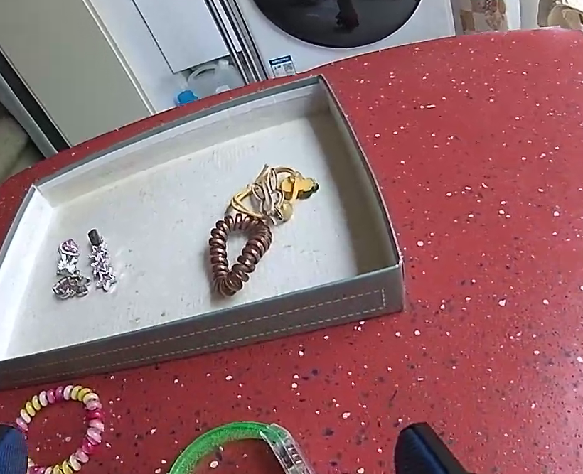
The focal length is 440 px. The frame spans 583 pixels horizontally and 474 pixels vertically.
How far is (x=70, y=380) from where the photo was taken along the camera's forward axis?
24.3cm

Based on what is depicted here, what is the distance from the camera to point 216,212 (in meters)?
0.309

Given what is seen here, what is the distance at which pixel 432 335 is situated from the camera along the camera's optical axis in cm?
20.9

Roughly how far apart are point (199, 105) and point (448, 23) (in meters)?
1.048

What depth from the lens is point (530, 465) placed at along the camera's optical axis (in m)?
0.152

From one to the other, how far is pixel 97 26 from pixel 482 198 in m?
0.915

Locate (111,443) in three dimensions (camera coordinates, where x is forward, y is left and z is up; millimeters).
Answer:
(207, 97, -113)

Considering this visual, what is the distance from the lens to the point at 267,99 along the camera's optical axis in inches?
14.04

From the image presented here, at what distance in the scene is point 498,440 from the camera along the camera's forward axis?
164mm

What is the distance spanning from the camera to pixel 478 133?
1.000 feet

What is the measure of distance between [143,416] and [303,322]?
10.2cm

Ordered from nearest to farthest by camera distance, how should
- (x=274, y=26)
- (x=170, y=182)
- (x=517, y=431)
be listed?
(x=517, y=431)
(x=170, y=182)
(x=274, y=26)

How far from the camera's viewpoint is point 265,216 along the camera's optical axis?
0.910 feet

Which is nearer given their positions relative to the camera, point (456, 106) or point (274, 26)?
point (456, 106)

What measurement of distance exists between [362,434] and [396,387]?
0.091 ft

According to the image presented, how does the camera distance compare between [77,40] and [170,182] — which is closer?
[170,182]

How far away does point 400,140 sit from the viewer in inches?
12.55

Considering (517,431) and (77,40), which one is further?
(77,40)

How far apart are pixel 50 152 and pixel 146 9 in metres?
0.506

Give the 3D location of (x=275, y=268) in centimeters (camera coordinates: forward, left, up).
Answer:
(26.0, 0.9, -1.9)

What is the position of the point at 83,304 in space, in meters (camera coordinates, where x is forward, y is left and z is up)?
(0.284, 0.147, -0.046)

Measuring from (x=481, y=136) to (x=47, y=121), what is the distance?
108.0 centimetres

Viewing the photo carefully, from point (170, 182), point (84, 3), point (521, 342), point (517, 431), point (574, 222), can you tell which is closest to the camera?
point (517, 431)
